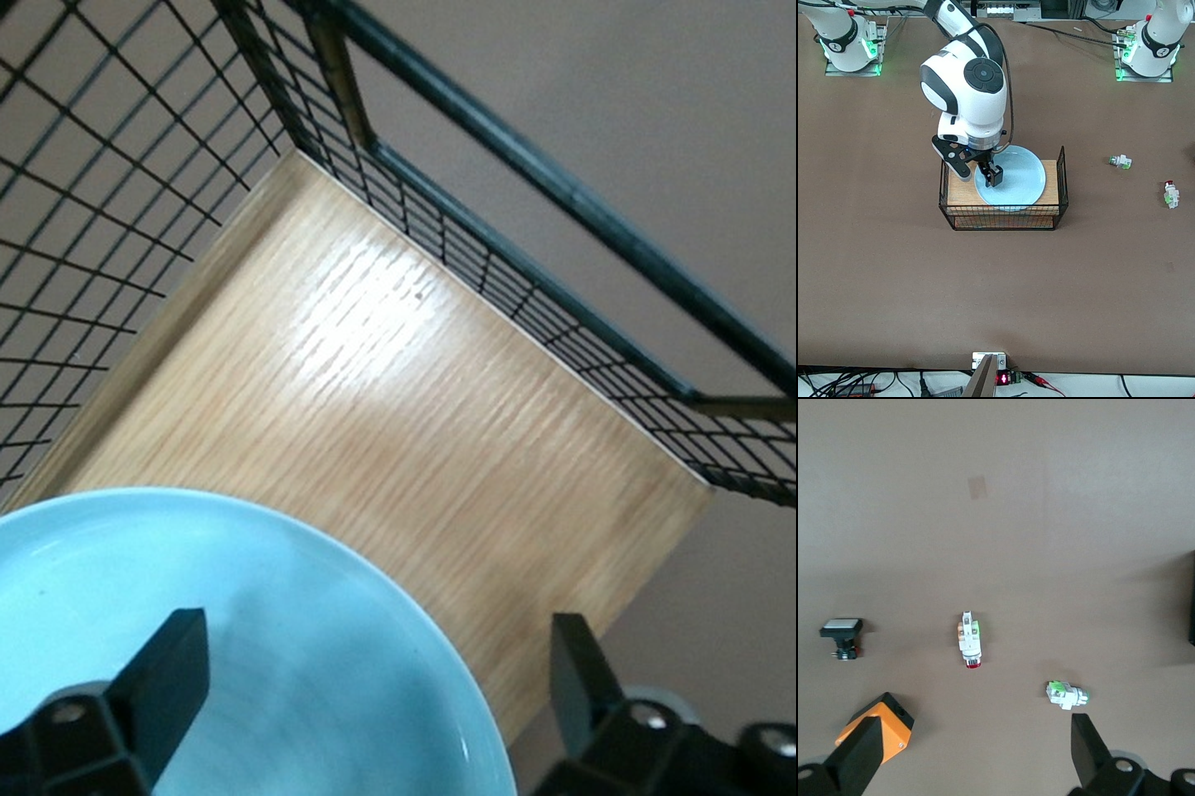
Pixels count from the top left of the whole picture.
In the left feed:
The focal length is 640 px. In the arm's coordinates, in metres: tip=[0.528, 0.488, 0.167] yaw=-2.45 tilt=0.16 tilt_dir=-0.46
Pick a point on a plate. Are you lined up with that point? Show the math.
Plate: at (59, 616)
Spot straight below the gripper: (386, 629)
Gap right in the picture ≈ -0.090 m
Gap up in the picture ≈ 0.002 m
Picture right, in the arm's axes = (cos(yaw), sin(yaw)) = (cos(-2.45), sin(-2.45)) = (-0.770, -0.638)
Picture up, in the arm's axes = (-sin(yaw), cos(yaw)) = (0.638, -0.770)
Move = gap right × picture right + gap up × picture up = -0.090 × (-0.770, -0.638) + 0.002 × (0.638, -0.770) = (0.071, 0.056) m
Target = tip + move = (0.528, 0.488) + (0.071, 0.056) = (0.599, 0.544) m
Length of the move = √(0.071² + 0.056²) = 0.090 m
Lined up (within 0.02 m)? 0.090 ≥ 0.02, so no
